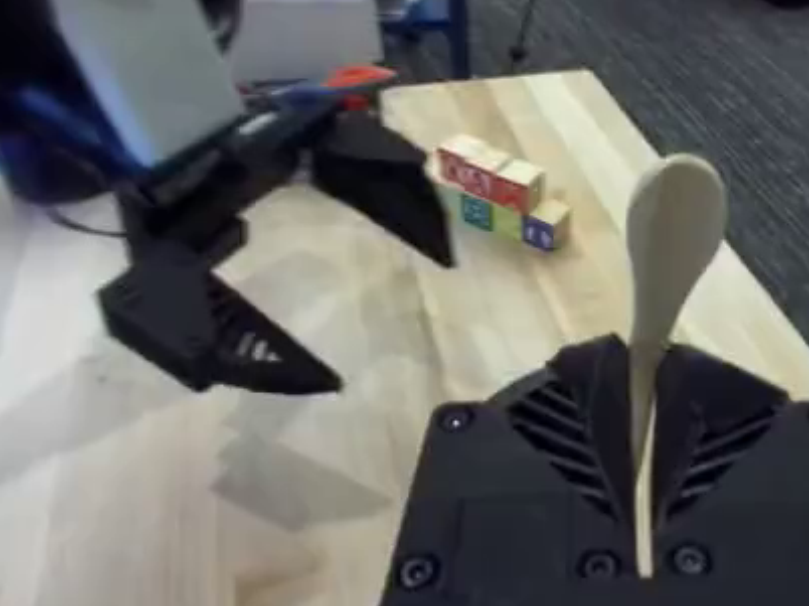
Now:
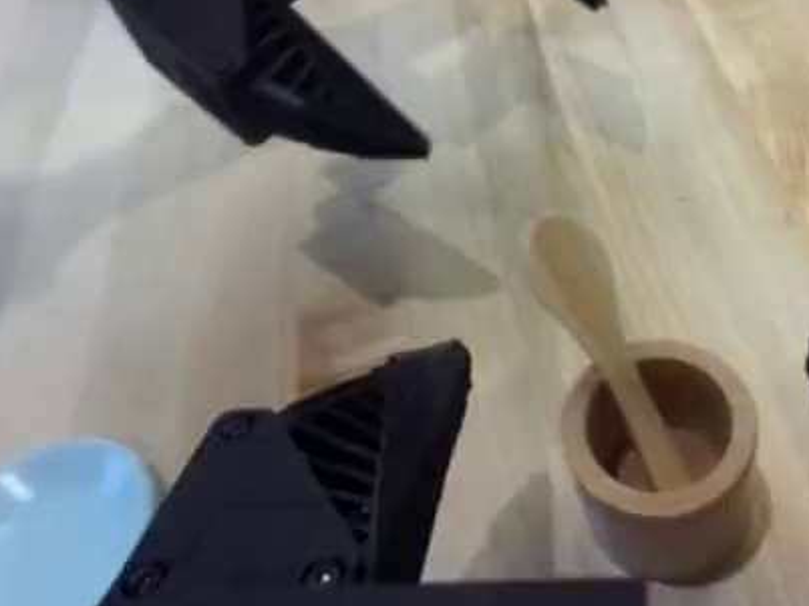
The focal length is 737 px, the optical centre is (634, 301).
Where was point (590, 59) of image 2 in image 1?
[472, 344]
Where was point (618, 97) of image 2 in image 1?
[495, 379]
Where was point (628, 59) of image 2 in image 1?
[502, 345]
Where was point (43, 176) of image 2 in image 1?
out of view
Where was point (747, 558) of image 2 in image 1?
out of view
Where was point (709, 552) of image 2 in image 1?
out of view
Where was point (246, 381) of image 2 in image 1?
out of view
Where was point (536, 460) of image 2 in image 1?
out of view
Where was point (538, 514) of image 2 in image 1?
out of view
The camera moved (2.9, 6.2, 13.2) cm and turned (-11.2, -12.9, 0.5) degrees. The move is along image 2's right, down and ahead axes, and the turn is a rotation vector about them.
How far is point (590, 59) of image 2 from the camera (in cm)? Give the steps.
In image 1: (472, 344)
Lens distortion: small
With the camera's turn undone = (472, 344) rotated by (11.2, 12.9, -0.5) degrees = (640, 200)
Parallax in y = 200 - 59 = 141 px
Pixels from centre = 200 - 301 = -101 px
Depth = (focal length * move down - pixels from centre * move ahead) / parallax = (737 * 6.2 - (-101) * 13.2) / 141 = (4569.4 - (-1333.2)) / 141 = 5902.6 / 141 = 41.9 cm
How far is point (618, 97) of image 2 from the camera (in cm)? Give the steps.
In image 1: (495, 379)
Lens distortion: small
With the camera's turn undone = (495, 379) rotated by (11.2, 12.9, -0.5) degrees = (663, 234)
Parallax in y = 234 - 97 = 137 px
Pixels from centre = 234 - 301 = -67 px
Depth = (focal length * move down - pixels from centre * move ahead) / parallax = (737 * 6.2 - (-67) * 13.2) / 137 = (4569.4 - (-884.4)) / 137 = 5453.8 / 137 = 39.8 cm
